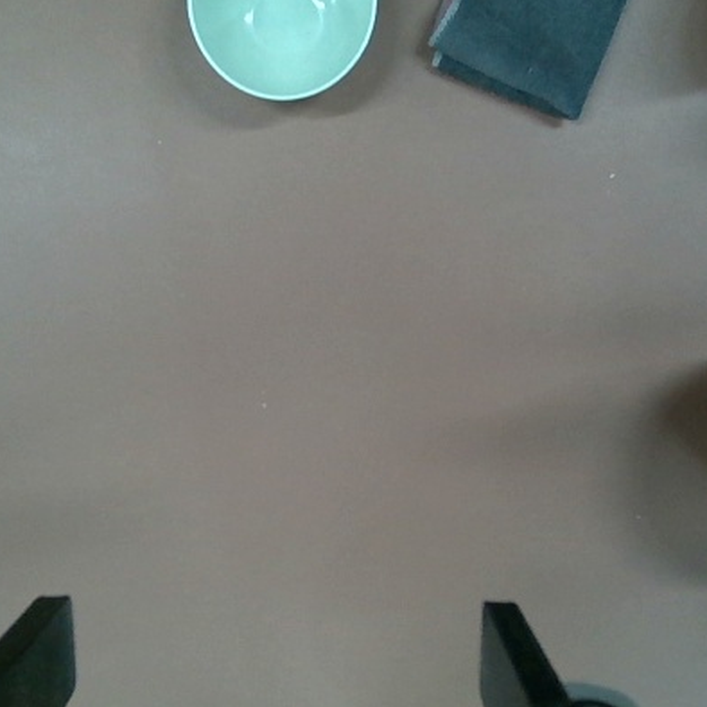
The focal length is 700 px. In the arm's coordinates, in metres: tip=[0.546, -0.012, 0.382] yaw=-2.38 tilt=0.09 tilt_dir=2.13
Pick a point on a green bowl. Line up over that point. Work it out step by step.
Green bowl: pixel (282, 2)
Where the gripper would land: (318, 343)
Gap right in the image ~ -0.021 m
Gap up in the image ~ 0.242 m
Image right, in the arm's axes = (cos(yaw), sin(yaw)) = (cos(-2.38), sin(-2.38)) = (-0.724, -0.690)
Image up, in the arm's axes = (-sin(yaw), cos(yaw)) = (0.690, -0.724)
Move = gap right * image right + gap up * image up = -0.021 * (-0.724, -0.690) + 0.242 * (0.690, -0.724) = (0.182, -0.161) m
New position = tip + move = (0.546, -0.012) + (0.182, -0.161) = (0.728, -0.173) m
Length of the move = sqrt(0.182**2 + (-0.161)**2) = 0.243 m
Lined up already (within 0.02 m)? 0.243 >= 0.02, so no
